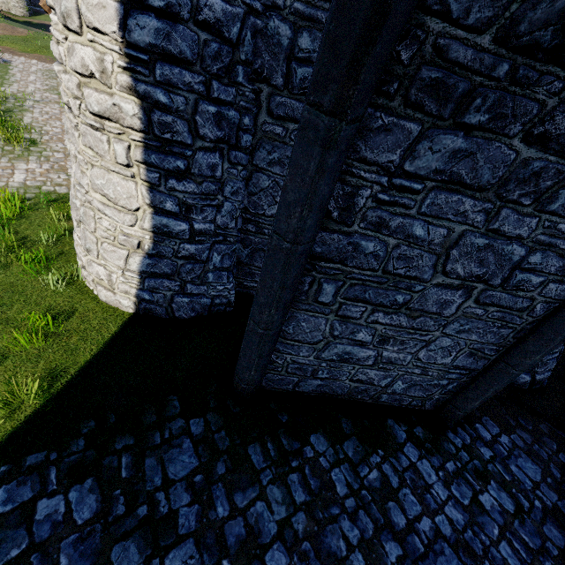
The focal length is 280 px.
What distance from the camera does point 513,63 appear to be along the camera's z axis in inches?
78.8

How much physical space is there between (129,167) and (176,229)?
1.11 m

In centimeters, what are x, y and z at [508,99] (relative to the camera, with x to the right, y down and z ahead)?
(176, -143, 221)

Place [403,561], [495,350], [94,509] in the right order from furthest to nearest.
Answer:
[495,350] > [403,561] > [94,509]

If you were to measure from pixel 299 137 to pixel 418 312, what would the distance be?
9.10 feet

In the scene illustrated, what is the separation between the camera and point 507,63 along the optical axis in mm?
2006

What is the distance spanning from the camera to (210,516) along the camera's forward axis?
3518 millimetres

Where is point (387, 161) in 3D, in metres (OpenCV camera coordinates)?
(0.97, -1.12, 2.61)

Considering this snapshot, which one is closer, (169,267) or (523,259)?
(523,259)

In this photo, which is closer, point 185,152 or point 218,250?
point 185,152

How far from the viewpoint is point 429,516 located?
4199 mm

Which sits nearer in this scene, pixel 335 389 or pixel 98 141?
pixel 98 141

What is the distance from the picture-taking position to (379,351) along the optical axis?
14.4ft

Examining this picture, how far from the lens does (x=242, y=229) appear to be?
571cm

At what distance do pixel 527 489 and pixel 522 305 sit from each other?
360 cm

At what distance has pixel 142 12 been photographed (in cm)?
334

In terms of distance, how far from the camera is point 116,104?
12.4ft

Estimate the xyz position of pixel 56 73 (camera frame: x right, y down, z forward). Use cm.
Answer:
(-319, -295, 399)

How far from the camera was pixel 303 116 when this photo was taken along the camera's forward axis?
7.52ft

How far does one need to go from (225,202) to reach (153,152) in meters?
1.30

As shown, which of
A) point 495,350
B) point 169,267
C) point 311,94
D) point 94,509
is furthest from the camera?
point 169,267

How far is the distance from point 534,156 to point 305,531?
4941mm

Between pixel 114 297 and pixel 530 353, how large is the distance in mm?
7037
